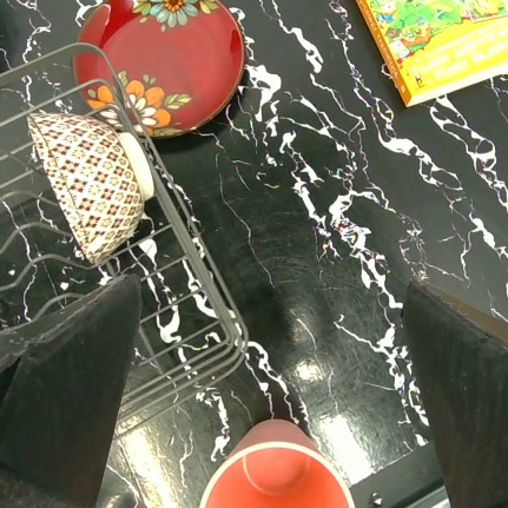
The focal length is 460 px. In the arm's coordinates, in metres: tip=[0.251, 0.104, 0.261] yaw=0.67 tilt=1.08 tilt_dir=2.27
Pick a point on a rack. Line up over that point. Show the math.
Rack: at (239, 342)
Going straight down, the gripper lands at: (283, 315)
Offset right in the picture ≈ -0.036 m
Offset up in the picture ≈ -0.023 m
Picture right, in the arm's axes = (cos(yaw), sin(yaw)) = (cos(0.67), sin(0.67)) = (0.784, 0.621)
Picture up, in the arm's axes = (-sin(yaw), cos(yaw)) = (-0.621, 0.784)
Move = offset right · picture right + offset up · picture up = -0.036 · (0.784, 0.621) + (-0.023) · (-0.621, 0.784) = (-0.014, -0.040) m
Target = tip + move = (0.251, 0.104) + (-0.014, -0.040) = (0.237, 0.064) m
Distance to move = √((-0.014)² + (-0.040)²) = 0.042 m
Lined up already (within 0.02 m)? 0.042 ≥ 0.02, so no
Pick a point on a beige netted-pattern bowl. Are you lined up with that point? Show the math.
Beige netted-pattern bowl: at (91, 177)
Going straight down, the gripper lands at: (283, 315)
Offset right in the picture ≈ -0.119 m
Offset up in the picture ≈ 0.083 m
Picture right, in the arm's axes = (cos(yaw), sin(yaw)) = (cos(0.67), sin(0.67)) = (0.784, 0.621)
Picture up, in the arm's axes = (-sin(yaw), cos(yaw)) = (-0.621, 0.784)
Move = offset right · picture right + offset up · picture up = -0.119 · (0.784, 0.621) + 0.083 · (-0.621, 0.784) = (-0.145, -0.009) m
Target = tip + move = (0.251, 0.104) + (-0.145, -0.009) = (0.106, 0.095) m
Distance to move = √((-0.145)² + (-0.009)²) = 0.145 m
Lined up (within 0.02 m)? 0.145 ≥ 0.02, so no
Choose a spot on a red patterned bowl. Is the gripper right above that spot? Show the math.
Red patterned bowl: at (167, 54)
Going straight down, the gripper lands at: (283, 315)
Offset right in the picture ≈ -0.106 m
Offset up in the picture ≈ 0.241 m
Picture right, in the arm's axes = (cos(yaw), sin(yaw)) = (cos(0.67), sin(0.67)) = (0.784, 0.621)
Picture up, in the arm's axes = (-sin(yaw), cos(yaw)) = (-0.621, 0.784)
Move = offset right · picture right + offset up · picture up = -0.106 · (0.784, 0.621) + 0.241 · (-0.621, 0.784) = (-0.233, 0.123) m
Target = tip + move = (0.251, 0.104) + (-0.233, 0.123) = (0.018, 0.227) m
Distance to move = √((-0.233)² + 0.123²) = 0.263 m
Lined up (within 0.02 m)? 0.263 ≥ 0.02, so no
